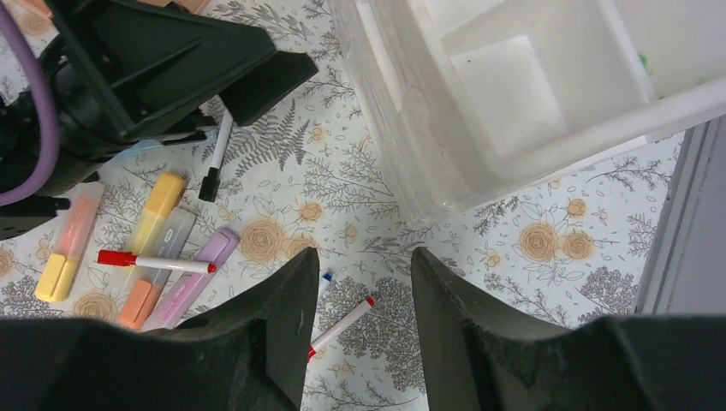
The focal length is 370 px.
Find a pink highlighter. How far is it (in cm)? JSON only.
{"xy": [215, 253], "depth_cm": 34.5}
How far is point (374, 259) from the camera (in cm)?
36.8
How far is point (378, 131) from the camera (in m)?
0.36
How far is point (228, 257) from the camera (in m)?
0.36
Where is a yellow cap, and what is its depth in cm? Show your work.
Pixel: (169, 183)
Edges: (156, 214), (174, 175)
Span in the image = sqrt((174 - 156)^2 + (214 - 175)^2) = 43 px
Actual span ≈ 4.0 cm
Distance from the camera = focal length * actual span / span in the image = 370 * 4.0 / 43 = 34.4 cm
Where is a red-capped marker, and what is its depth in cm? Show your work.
Pixel: (121, 259)
Edges: (98, 256), (216, 269)
Span in the image = sqrt((216 - 98)^2 + (269 - 256)^2) = 119 px
Actual span ≈ 10.5 cm
Distance from the camera = focal length * actual span / span in the image = 370 * 10.5 / 119 = 32.6 cm
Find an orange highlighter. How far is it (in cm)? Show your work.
Pixel: (62, 265)
Edges: (48, 300), (93, 183)
Span in the image = sqrt((93 - 48)^2 + (300 - 183)^2) = 125 px
Actual span ≈ 11.5 cm
Distance from the camera = focal length * actual span / span in the image = 370 * 11.5 / 125 = 34.0 cm
